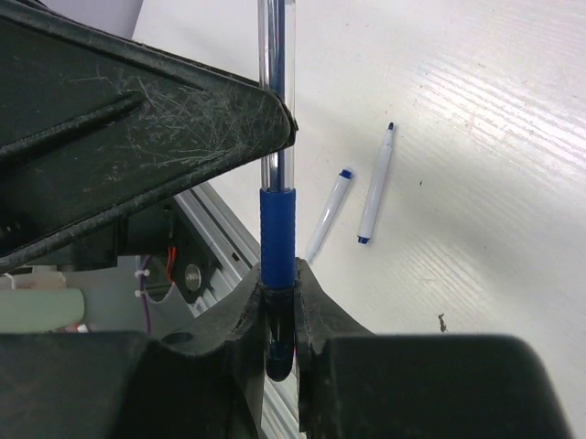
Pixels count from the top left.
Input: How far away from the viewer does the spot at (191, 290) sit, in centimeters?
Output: Estimated at 40.4 centimeters.
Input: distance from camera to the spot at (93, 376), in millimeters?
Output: Close to 32 millimeters.
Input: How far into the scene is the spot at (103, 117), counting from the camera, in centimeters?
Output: I'd estimate 8.4 centimeters.
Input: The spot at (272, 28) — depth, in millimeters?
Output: About 84 millimeters.
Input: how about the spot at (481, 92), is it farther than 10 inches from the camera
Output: no
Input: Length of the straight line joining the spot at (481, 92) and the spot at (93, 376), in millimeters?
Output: Straight line: 241 millimeters.
